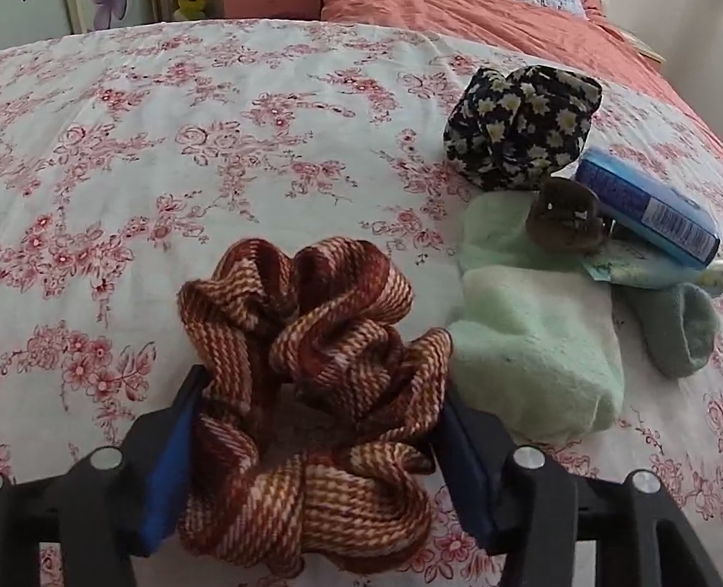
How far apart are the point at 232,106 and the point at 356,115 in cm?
7.1

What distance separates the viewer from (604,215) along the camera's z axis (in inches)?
6.05

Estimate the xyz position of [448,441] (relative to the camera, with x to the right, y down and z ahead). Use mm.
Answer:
(20, 34, 92)

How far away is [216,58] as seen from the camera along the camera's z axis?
25.7 cm

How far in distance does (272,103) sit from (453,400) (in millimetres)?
196

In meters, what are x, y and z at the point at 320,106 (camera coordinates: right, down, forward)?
(-0.022, -0.106, 0.224)

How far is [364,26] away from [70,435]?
1.199ft

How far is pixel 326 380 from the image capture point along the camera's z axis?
95 mm

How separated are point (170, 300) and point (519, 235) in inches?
5.32

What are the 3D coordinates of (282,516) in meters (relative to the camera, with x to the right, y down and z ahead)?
(-0.015, 0.045, 0.077)

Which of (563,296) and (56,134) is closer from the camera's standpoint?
(563,296)

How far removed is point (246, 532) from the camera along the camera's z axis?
0.074 meters

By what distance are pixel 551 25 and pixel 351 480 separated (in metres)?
1.853

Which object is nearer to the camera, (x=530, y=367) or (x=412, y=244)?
(x=530, y=367)

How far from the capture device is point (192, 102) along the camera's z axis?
8.55 inches

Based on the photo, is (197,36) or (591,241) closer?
(591,241)

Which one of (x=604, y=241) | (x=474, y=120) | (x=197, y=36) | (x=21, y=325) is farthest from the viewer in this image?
(x=197, y=36)

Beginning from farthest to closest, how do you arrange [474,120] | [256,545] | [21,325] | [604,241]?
[474,120], [604,241], [21,325], [256,545]

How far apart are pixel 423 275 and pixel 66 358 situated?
5.25 inches

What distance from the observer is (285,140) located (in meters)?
0.201

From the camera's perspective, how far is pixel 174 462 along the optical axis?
0.257 feet

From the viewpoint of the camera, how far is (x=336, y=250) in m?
0.107

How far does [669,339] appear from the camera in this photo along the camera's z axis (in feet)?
0.455
